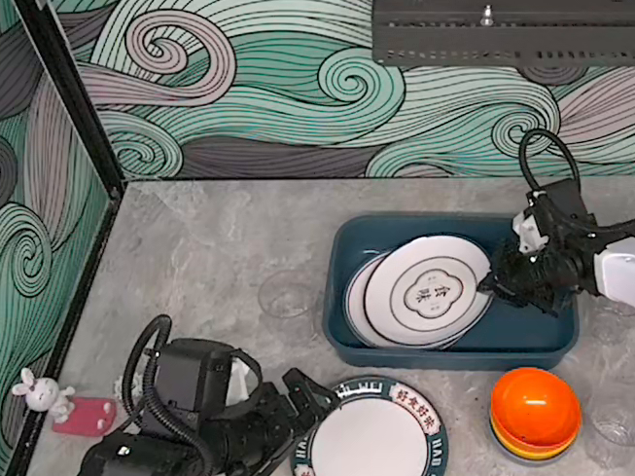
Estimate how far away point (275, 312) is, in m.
1.036
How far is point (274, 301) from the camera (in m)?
1.022
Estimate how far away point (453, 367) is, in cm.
98.7
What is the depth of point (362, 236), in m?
1.078
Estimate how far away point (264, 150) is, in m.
1.253
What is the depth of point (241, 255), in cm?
114.8
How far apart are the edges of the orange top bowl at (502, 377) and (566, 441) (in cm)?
10.9
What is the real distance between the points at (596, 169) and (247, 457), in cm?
83.9
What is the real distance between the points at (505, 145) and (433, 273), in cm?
31.6
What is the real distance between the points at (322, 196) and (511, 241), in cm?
42.3
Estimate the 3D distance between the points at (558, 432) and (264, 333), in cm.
45.1
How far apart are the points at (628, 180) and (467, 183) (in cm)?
29.1
